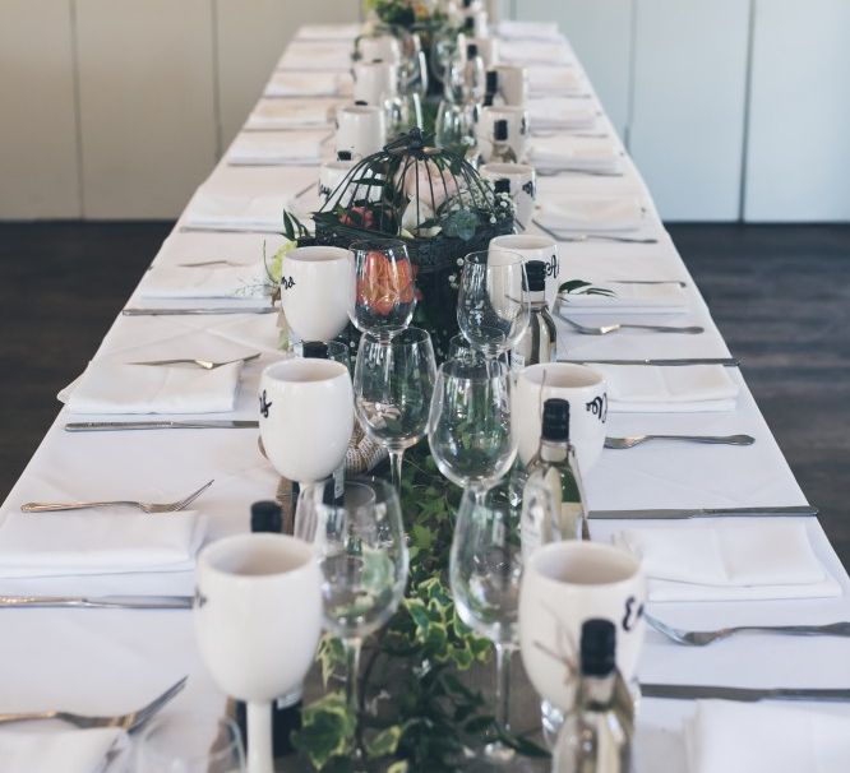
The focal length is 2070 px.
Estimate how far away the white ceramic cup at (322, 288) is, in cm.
222.4
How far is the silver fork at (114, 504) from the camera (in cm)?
211.7
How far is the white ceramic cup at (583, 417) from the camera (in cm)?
192.2
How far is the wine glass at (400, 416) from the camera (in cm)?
201.0
